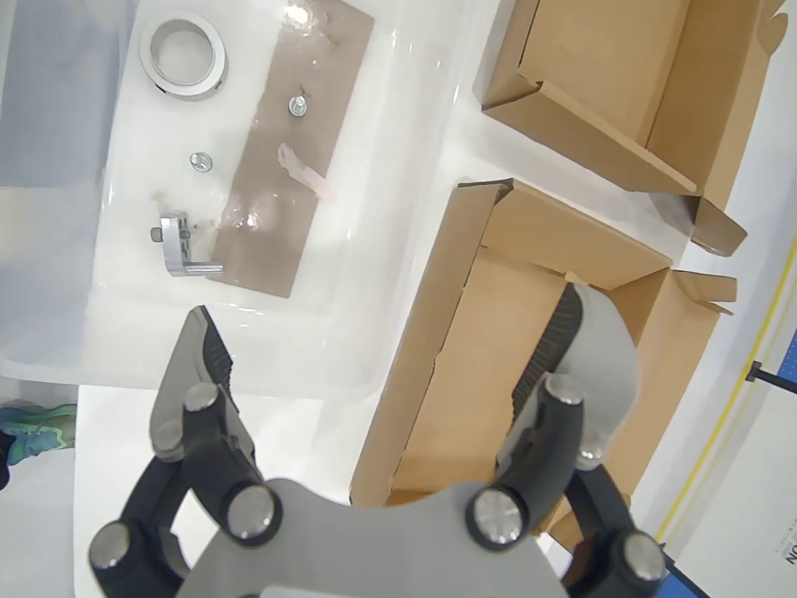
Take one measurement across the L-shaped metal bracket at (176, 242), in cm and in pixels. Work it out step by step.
True span ≈ 4.4 cm
Endpoints: (159, 218), (200, 276)
Span in the image = √((200 − 159)² + (276 − 218)²) = 71 px
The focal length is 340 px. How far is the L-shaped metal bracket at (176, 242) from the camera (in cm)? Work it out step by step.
Distance = focal length × true span ÷ span in the image = 340 × 4.4 ÷ 71 = 21.1 cm
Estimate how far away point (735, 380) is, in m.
1.996
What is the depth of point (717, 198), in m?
0.309
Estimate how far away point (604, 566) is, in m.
0.062
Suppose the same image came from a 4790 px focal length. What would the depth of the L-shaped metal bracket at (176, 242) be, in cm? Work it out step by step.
Distance = focal length × true span ÷ span in the image = 4790 × 4.4 ÷ 71 = 296.8 cm
